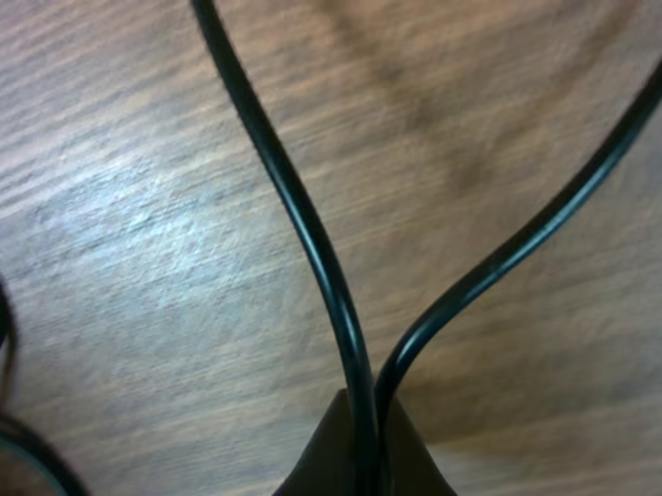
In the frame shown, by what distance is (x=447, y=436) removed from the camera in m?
0.09

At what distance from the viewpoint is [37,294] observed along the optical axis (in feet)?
0.38

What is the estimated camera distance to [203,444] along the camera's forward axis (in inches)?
4.29

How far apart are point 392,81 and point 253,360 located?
0.07 m

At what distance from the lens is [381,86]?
3.54 inches

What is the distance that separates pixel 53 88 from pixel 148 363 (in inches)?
2.66

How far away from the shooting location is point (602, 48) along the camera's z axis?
0.08m

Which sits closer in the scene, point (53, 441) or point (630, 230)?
point (630, 230)

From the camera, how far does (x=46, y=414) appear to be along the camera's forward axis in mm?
119

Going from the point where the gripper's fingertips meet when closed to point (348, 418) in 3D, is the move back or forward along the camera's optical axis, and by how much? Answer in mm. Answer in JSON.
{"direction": "back", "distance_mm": 17}

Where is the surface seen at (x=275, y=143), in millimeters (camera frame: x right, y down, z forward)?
(-11, -22, 95)

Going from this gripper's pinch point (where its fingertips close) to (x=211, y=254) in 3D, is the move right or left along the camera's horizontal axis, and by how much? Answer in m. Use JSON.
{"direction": "left", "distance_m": 0.034}

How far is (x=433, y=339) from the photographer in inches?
3.66

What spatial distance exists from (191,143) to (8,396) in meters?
0.08

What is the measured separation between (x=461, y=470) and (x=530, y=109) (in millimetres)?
77

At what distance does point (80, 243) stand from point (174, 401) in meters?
0.04

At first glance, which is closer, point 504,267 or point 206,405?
point 504,267

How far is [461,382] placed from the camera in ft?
0.30

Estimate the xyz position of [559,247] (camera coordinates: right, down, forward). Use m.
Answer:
(0.045, 0.000, 0.085)

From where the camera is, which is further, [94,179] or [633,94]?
[94,179]

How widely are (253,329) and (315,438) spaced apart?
0.04m

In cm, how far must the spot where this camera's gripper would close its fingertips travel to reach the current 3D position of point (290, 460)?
2.4

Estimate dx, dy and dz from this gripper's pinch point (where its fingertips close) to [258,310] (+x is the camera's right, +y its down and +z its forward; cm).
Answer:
(-2.4, -2.1, 0.7)

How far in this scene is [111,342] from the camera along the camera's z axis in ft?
0.37

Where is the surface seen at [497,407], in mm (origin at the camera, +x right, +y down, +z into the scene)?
(35, 33, 91)
